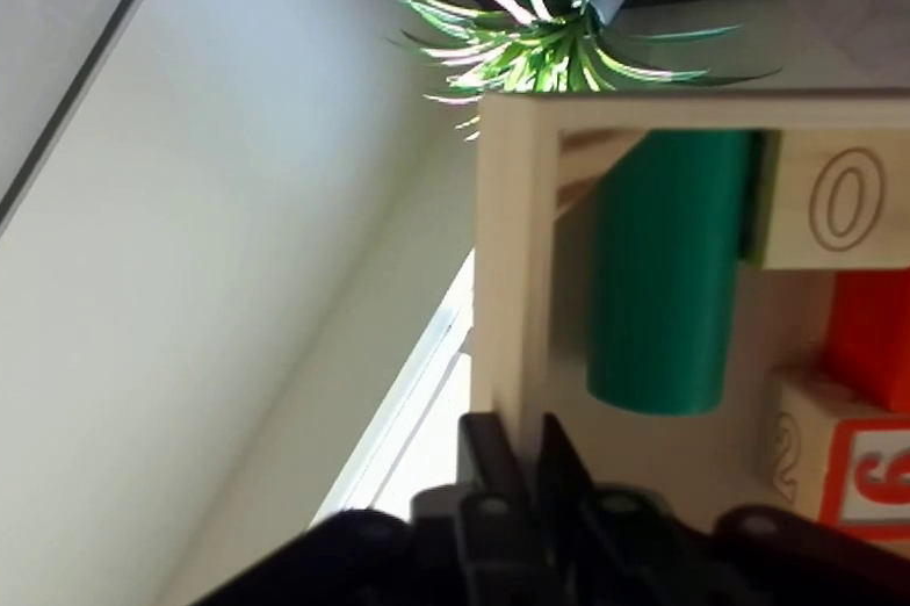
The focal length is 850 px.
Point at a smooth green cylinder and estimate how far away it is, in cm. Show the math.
Pixel: (672, 192)
Opposite edges: (593, 260), (734, 277)
Span in pixels = sqrt((734 - 593)^2 + (277 - 260)^2) = 142 px
Actual span: about 2.9 cm
Depth = focal length * actual span / span in pixels = 850 * 2.9 / 142 = 17.4 cm
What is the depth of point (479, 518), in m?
0.124
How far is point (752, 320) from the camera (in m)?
0.212
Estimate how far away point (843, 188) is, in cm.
17.4
